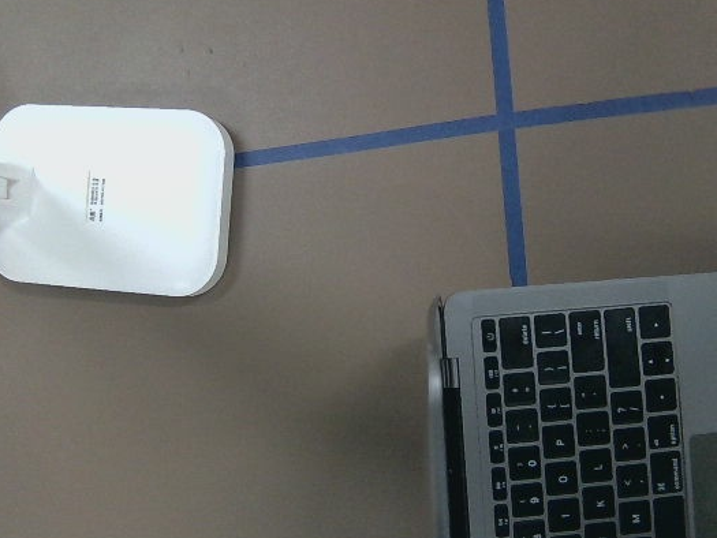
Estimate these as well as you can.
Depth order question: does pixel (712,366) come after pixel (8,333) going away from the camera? no
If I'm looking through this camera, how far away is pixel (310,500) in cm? 39.4
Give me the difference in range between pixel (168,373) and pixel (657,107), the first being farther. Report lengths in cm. 7.2
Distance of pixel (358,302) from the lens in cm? 38.9
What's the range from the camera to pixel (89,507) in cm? 43.2
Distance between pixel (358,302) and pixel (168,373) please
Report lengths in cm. 13.6
